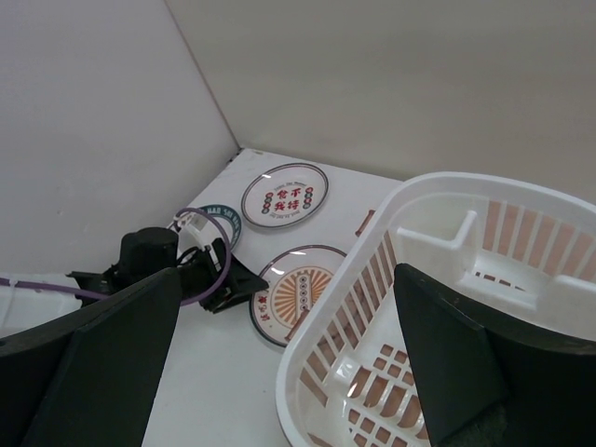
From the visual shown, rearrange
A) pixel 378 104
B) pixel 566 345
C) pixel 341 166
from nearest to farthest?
pixel 566 345 → pixel 378 104 → pixel 341 166

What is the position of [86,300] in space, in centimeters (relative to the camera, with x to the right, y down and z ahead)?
(-26.3, 9.1, 44.9)

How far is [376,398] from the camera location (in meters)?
0.454

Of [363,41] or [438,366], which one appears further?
[363,41]

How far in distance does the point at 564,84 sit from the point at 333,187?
435 mm

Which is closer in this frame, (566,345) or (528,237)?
(566,345)

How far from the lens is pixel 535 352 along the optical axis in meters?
0.061

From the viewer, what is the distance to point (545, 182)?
0.585 m

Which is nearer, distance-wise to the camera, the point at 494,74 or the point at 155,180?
the point at 494,74

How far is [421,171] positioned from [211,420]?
568 mm

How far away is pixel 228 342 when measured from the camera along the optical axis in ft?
2.026

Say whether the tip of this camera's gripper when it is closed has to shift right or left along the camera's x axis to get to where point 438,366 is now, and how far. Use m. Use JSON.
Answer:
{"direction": "right", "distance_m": 0.044}

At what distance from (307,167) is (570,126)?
1.629ft

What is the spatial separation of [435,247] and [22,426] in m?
0.501

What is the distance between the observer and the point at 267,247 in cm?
73.5

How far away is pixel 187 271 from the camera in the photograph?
1.743 feet

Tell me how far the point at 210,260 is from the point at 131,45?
20.10 inches

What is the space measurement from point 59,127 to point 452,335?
2.612 ft

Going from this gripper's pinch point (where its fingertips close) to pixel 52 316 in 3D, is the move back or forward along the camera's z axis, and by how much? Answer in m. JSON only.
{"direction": "forward", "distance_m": 0.260}

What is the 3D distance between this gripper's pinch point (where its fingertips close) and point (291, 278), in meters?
0.523

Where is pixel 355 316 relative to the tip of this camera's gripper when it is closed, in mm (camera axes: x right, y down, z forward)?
(80, 102, 346)

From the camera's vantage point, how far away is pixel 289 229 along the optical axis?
750 millimetres

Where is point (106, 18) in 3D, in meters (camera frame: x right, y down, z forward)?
(-0.370, -0.399, 0.697)

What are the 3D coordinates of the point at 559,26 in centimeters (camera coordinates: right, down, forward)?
(30.5, -23.5, 42.8)

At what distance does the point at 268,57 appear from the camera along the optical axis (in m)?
0.729

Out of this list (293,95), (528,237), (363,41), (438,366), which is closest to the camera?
(438,366)

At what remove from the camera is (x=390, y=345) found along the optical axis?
52.7cm
